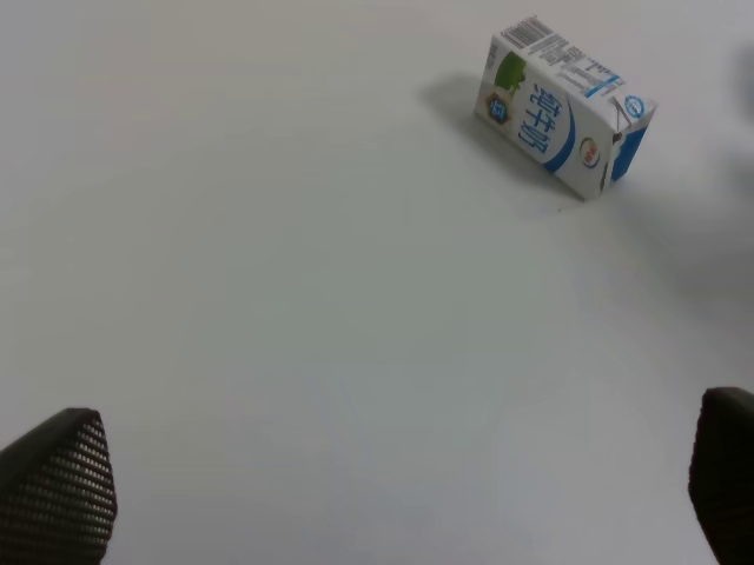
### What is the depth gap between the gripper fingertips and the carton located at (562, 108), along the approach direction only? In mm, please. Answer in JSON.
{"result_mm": 339}

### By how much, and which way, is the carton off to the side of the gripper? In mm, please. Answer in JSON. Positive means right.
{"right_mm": 110}

